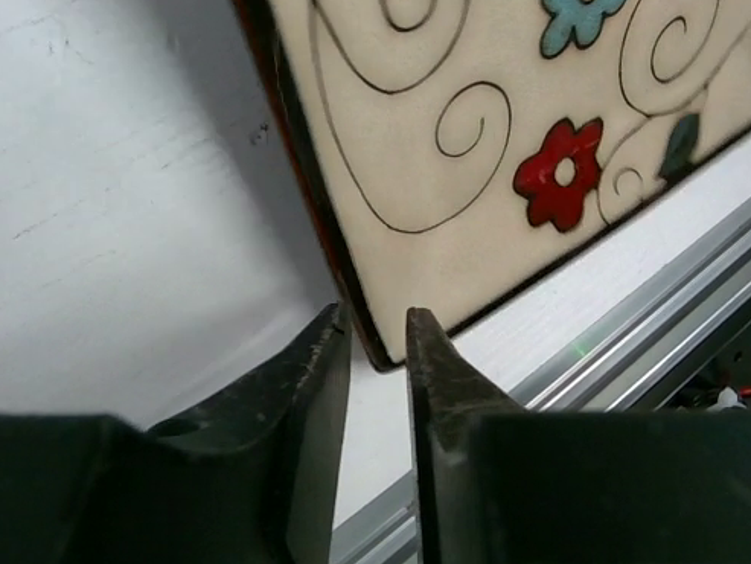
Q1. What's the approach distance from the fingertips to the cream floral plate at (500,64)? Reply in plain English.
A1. For the fingertips to be even with the cream floral plate at (500,64), the arm must advance 0.060 metres.

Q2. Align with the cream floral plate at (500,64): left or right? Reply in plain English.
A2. In the photo, the cream floral plate at (500,64) is found to the right of the gripper.

